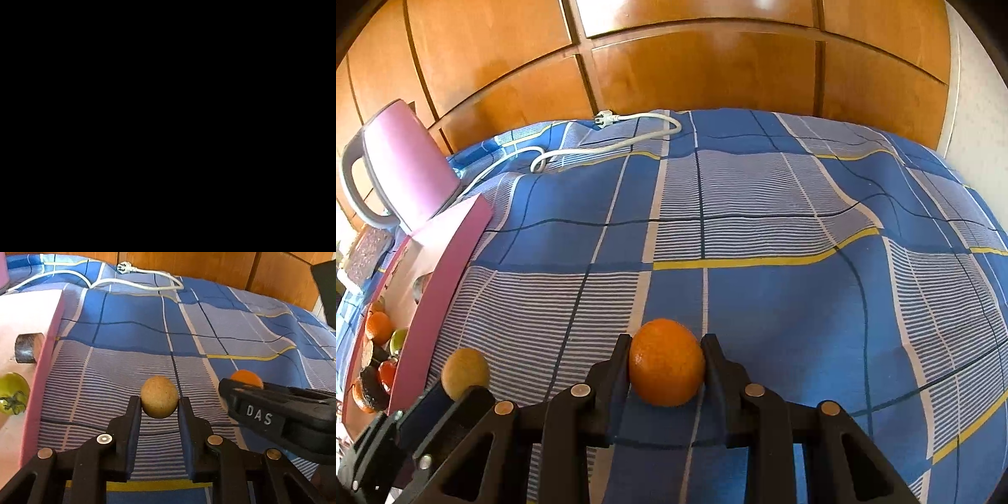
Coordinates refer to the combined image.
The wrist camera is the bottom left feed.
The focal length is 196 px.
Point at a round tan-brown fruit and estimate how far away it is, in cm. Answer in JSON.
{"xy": [159, 397], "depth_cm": 11.1}
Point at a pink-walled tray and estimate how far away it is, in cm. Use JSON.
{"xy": [45, 358], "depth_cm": 15.3}
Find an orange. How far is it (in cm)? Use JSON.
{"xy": [247, 377], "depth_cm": 16.9}
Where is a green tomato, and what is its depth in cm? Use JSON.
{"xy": [11, 393], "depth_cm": 10.7}
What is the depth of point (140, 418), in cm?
10.3
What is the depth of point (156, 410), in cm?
11.0
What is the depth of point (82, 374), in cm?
17.7
